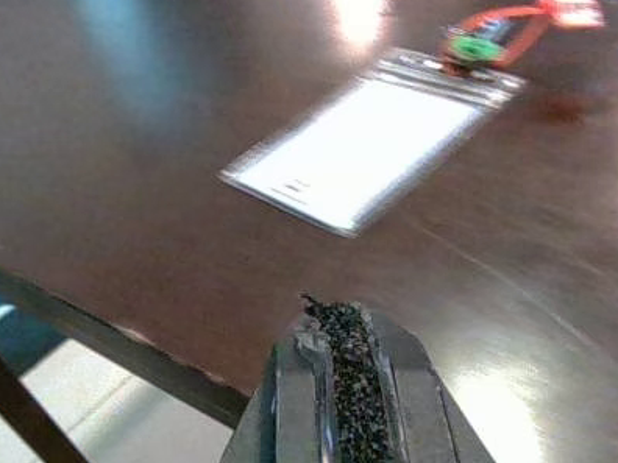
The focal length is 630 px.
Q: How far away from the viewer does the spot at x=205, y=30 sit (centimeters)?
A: around 34.8 cm
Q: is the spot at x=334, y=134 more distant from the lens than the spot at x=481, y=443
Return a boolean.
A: true
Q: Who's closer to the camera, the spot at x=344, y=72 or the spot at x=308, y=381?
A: the spot at x=308, y=381
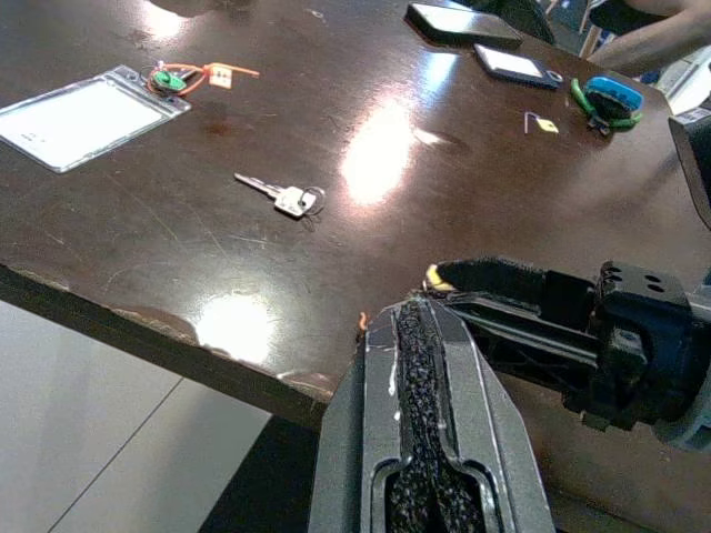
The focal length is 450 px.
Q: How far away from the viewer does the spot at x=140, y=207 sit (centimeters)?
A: around 24.7 cm
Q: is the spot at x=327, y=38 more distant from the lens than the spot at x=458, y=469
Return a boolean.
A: true
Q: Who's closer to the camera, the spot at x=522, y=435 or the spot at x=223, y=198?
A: the spot at x=522, y=435
